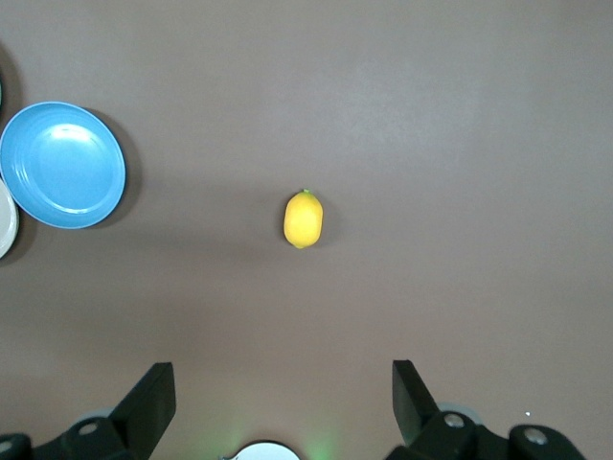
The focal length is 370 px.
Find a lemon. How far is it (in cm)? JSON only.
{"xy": [304, 218], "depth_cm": 55.9}
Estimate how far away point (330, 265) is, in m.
0.64
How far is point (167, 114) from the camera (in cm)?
58.8
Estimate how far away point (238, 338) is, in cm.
67.2
